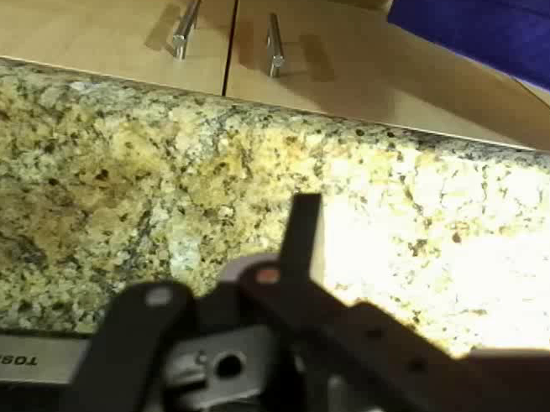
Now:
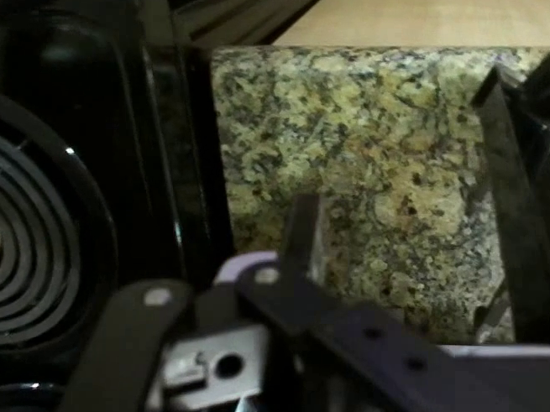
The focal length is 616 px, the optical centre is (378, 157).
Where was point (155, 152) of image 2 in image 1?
out of view
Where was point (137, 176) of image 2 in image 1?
out of view
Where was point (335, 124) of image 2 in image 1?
out of view
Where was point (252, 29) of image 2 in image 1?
out of view
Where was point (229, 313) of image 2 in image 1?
on the gripper
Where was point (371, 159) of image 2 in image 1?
out of view
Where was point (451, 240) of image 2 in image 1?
out of view
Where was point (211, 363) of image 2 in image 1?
on the gripper
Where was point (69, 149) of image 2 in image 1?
out of view
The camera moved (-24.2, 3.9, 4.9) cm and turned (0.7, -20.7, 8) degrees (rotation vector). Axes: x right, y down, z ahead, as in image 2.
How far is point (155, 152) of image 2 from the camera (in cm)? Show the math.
Match in image 1: out of view, so can't triangulate
Estimated depth ≈ 39.2 cm
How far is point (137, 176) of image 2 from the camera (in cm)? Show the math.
Match in image 1: out of view, so can't triangulate
Estimated depth ≈ 40.0 cm
